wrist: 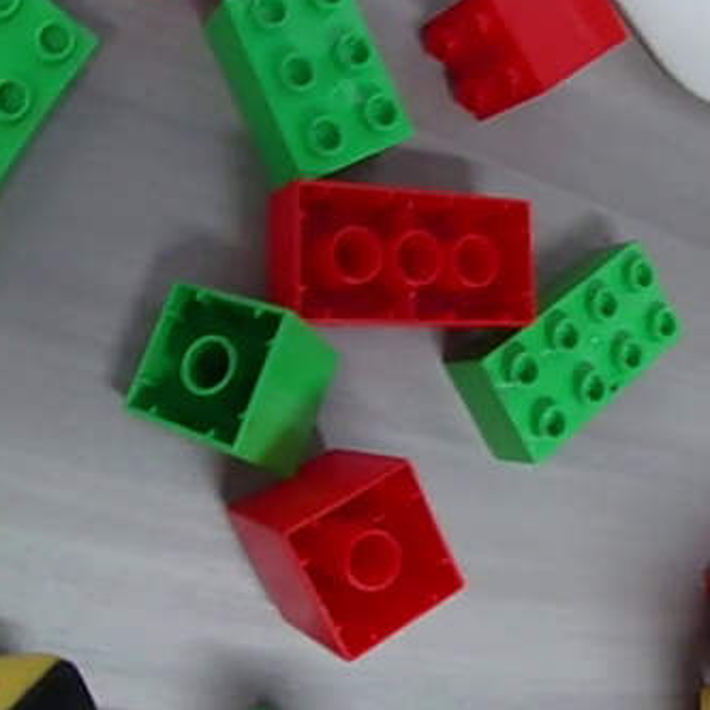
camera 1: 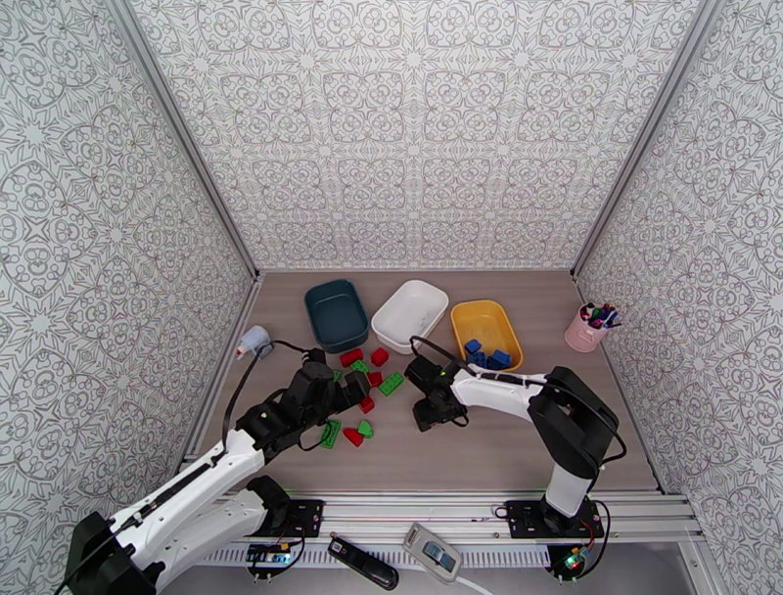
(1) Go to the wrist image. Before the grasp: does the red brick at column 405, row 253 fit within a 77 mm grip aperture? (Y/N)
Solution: Y.
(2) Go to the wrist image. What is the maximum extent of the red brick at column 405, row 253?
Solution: 67 mm.
